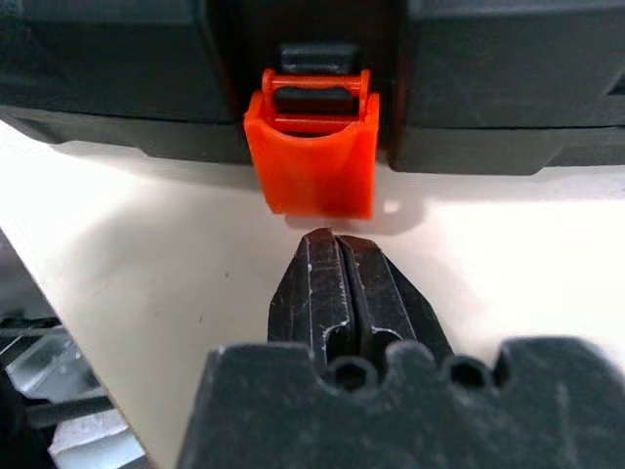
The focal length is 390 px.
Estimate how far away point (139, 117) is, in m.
0.088
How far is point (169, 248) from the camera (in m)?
0.116
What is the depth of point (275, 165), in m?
0.082
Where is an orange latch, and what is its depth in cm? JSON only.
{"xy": [313, 158], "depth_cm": 7.8}
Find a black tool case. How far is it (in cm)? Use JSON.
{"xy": [493, 87], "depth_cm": 6.7}
